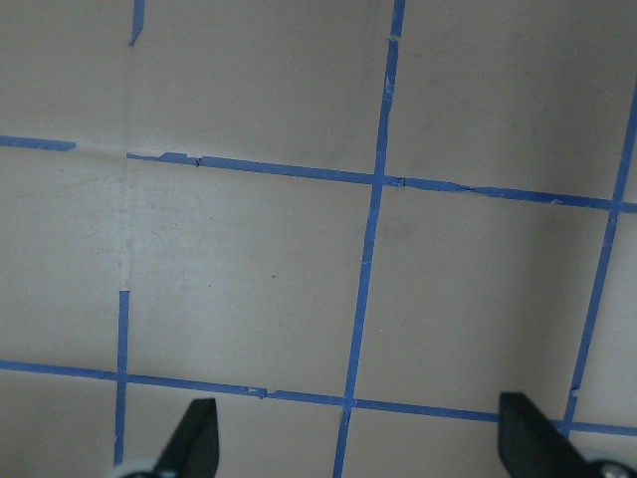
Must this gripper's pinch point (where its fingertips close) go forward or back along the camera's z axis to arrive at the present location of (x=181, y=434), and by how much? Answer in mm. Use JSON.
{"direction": "back", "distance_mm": 39}

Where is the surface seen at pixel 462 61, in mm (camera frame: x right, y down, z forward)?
(135, -169, 440)

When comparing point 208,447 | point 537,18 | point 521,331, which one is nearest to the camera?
point 208,447

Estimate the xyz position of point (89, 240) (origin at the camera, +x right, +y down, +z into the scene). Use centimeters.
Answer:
(-23.9, 0.1, 47.7)

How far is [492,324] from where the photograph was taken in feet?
1.588

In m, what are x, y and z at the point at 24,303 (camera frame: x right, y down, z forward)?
(-0.314, 0.068, 0.490)

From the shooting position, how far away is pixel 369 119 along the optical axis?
0.451 m

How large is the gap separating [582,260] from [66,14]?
563mm

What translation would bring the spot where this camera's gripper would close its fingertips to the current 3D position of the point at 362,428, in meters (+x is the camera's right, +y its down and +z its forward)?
(0.034, 0.150, 0.347)

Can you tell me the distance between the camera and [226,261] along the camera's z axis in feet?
1.568

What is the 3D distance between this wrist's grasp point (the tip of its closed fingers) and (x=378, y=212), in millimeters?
321

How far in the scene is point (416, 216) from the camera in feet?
1.530

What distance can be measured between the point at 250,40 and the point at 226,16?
3.1 centimetres

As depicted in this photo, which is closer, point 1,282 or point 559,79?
point 559,79

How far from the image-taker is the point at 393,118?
1.478 ft

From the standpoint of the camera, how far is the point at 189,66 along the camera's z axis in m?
0.446

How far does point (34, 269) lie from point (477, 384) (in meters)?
0.484

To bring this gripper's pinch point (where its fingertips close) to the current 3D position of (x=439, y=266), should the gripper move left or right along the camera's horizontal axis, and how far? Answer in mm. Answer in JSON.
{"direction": "right", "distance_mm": 110}

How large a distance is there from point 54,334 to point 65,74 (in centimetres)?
26.9

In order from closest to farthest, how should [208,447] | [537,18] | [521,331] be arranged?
[208,447]
[537,18]
[521,331]

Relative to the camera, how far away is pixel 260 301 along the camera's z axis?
0.485 m

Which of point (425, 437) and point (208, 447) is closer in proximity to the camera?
point (208, 447)

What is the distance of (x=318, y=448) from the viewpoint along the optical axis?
51.2 centimetres

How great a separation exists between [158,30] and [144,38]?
0.051 ft

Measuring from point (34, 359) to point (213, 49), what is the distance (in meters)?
0.380

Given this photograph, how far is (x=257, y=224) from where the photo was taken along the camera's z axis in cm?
47.1
